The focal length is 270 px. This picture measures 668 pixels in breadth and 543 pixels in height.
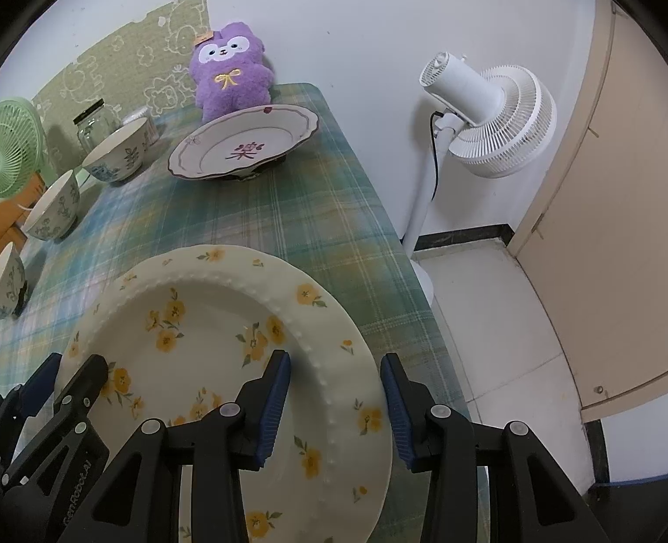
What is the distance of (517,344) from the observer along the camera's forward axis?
2.764 feet

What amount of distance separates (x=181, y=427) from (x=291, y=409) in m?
0.056

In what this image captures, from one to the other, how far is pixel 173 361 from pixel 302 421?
8.8 cm

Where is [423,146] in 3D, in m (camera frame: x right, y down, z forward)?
(0.253, -0.359, 0.679)

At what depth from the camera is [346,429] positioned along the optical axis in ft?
0.302

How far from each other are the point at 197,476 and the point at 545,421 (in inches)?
44.73

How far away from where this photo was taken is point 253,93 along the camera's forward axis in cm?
35.4

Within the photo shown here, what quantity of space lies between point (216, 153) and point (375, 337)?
0.287 m

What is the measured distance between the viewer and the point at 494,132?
15.53 inches

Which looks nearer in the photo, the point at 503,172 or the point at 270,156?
the point at 270,156

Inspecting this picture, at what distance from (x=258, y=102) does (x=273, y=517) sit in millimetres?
492

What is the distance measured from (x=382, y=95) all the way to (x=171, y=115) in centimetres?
47.7

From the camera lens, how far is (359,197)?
9.03 inches

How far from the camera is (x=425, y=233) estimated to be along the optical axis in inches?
40.43

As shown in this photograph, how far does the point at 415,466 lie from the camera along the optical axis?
61mm

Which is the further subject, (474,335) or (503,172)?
(474,335)

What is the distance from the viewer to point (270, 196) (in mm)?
237

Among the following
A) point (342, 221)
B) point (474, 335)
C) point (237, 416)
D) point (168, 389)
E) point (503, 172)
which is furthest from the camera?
point (474, 335)

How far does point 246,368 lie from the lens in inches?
5.14

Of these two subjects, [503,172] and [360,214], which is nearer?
[360,214]

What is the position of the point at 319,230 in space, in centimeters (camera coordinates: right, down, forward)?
(-1.1, -3.2, 20.8)

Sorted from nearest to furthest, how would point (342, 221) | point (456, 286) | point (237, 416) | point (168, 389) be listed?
point (237, 416) → point (168, 389) → point (342, 221) → point (456, 286)

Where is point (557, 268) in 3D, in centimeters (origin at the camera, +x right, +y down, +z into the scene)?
(89.6, -3.0, 80.4)
